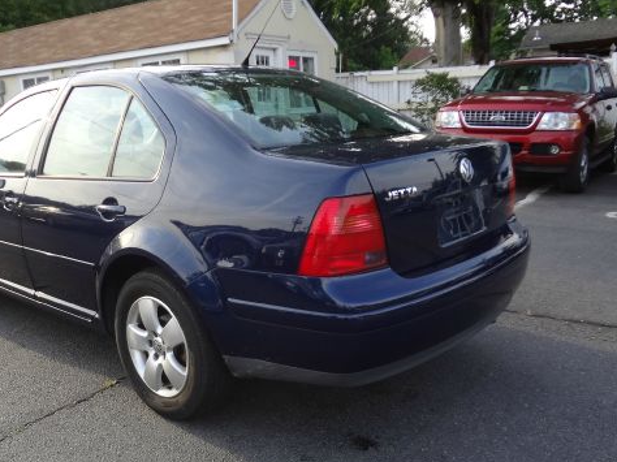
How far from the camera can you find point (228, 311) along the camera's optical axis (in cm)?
267

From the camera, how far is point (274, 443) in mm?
2894

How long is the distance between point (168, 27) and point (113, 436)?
18513mm

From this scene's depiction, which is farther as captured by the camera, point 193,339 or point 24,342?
point 24,342

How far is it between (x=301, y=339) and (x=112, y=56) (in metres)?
19.2

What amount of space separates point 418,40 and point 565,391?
80.8 metres

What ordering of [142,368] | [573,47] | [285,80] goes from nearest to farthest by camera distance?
[142,368] < [285,80] < [573,47]

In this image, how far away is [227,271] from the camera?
2657mm

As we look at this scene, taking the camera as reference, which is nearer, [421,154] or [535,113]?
[421,154]

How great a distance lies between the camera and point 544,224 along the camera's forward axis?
23.5 feet

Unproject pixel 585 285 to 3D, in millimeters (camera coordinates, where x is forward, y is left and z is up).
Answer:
(5003, -2012, -401)

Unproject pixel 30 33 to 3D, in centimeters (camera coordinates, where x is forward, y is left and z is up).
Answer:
(2627, 1113, 793)

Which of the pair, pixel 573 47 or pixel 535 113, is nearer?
pixel 535 113

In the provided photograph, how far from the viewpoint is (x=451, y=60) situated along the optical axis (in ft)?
57.1

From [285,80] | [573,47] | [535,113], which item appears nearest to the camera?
[285,80]

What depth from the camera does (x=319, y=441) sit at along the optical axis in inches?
114

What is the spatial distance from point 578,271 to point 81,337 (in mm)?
3781

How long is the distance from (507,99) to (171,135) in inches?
265

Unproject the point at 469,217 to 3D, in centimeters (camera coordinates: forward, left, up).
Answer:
(306, -72, 6)

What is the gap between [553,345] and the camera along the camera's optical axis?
390 cm

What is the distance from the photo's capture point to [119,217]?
3.05 m

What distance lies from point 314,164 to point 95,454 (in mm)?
1558

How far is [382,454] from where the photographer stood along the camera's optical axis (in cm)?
279
